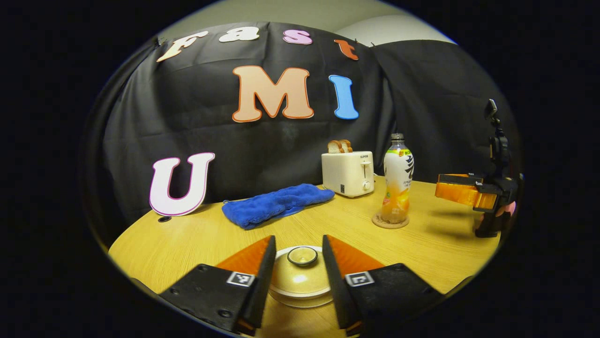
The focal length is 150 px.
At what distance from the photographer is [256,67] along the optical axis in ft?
1.682

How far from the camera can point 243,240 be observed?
25.5 cm

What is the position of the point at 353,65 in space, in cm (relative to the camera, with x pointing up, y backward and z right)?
(77.0, -69.0, 34.8)

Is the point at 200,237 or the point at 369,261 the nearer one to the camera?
the point at 369,261

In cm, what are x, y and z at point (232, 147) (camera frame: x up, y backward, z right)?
(10.6, -53.9, -26.2)

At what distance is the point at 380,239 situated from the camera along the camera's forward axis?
209mm

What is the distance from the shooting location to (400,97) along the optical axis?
61.8cm

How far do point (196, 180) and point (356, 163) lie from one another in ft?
1.770

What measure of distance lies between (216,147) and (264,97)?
305 millimetres

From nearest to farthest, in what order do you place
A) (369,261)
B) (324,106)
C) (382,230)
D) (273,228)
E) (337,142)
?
(369,261)
(382,230)
(273,228)
(337,142)
(324,106)

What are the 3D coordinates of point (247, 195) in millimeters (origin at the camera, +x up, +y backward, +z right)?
(-110, -589, -217)

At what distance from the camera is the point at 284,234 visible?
0.276 metres

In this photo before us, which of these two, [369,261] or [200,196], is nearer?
[369,261]

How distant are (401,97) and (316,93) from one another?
1.617 feet

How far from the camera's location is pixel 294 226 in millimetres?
309

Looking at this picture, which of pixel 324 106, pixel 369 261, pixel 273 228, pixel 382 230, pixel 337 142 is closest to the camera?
pixel 369 261

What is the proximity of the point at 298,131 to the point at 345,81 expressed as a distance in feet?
1.480

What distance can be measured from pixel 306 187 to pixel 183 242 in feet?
1.331

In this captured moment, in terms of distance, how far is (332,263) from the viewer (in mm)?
89

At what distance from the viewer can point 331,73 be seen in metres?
0.660

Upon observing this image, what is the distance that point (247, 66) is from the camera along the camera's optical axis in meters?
0.493

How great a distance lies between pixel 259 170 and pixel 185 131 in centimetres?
36.5

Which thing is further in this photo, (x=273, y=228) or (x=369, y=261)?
(x=273, y=228)
